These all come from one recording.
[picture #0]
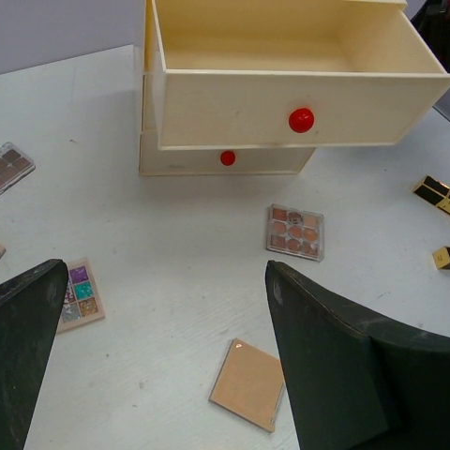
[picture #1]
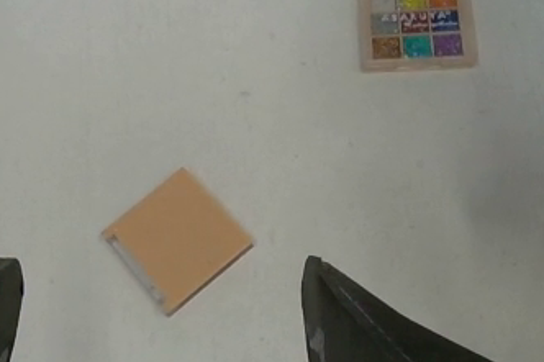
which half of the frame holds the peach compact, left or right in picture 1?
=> left
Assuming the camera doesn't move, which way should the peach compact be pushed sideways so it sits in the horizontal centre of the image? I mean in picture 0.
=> left
